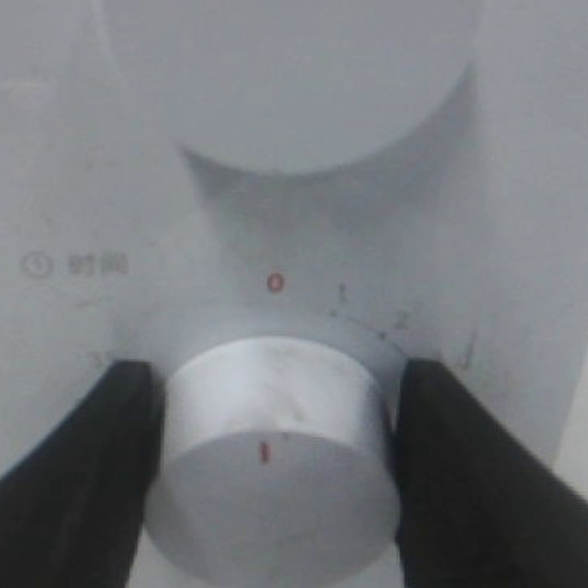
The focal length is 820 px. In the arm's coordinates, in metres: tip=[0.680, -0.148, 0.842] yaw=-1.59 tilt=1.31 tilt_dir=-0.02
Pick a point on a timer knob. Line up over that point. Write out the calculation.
Timer knob: at (269, 472)
Going straight down, the gripper lands at: (273, 418)
Error right in the picture ≈ -0.001 m
Error up in the picture ≈ -0.012 m
Picture right, in the arm's axes = (cos(yaw), sin(yaw)) = (cos(-1.59), sin(-1.59)) = (-0.019, -1.000)
Picture up, in the arm's axes = (-sin(yaw), cos(yaw)) = (1.000, -0.019)
Move = error right * picture right + error up * picture up = -0.001 * (-0.019, -1.000) + (-0.012) * (1.000, -0.019) = (-0.012, 0.001) m
Target = tip + move = (0.680, -0.148) + (-0.012, 0.001) = (0.668, -0.147) m
Length of the move = sqrt((-0.012)^2 + 0.001^2) = 0.012 m
Already lined up (within 0.02 m)? 0.012 < 0.02, so yes
